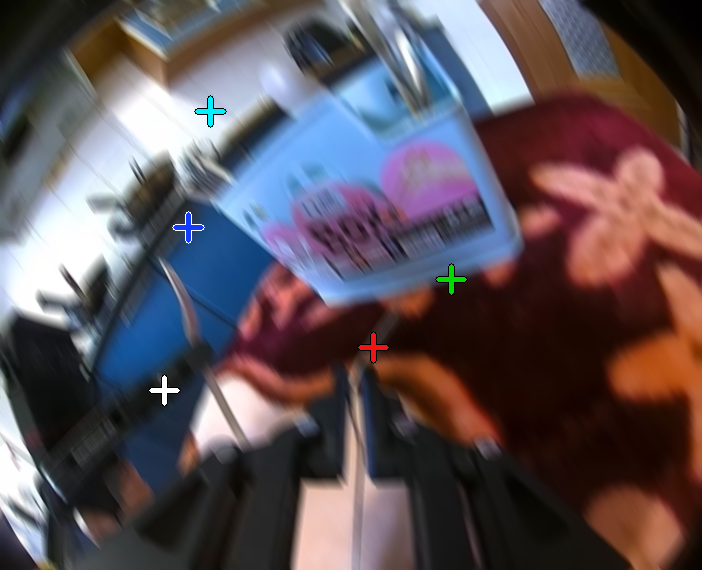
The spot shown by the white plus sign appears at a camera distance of 12.2 cm.
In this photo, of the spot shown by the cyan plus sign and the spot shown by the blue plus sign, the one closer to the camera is the spot shown by the blue plus sign.
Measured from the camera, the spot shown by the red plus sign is 17.8 cm away.
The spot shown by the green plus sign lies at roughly 17.5 cm from the camera.
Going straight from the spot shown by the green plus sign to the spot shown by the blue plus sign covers 64.8 cm.
